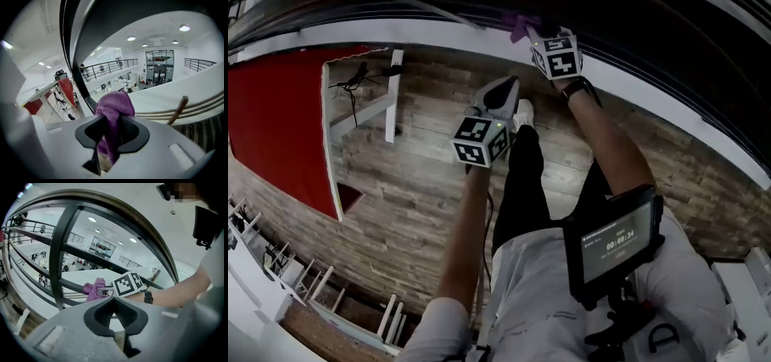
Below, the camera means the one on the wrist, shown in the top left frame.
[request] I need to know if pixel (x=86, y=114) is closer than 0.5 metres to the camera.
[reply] No
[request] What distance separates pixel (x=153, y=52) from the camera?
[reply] 4.84 metres
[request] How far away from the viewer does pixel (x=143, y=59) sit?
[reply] 5.99 metres
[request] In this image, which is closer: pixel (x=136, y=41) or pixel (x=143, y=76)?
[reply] Pixel (x=136, y=41)
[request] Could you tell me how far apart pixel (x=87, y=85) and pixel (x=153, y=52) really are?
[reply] 8.05 metres
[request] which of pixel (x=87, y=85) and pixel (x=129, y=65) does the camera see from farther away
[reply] Pixel (x=129, y=65)
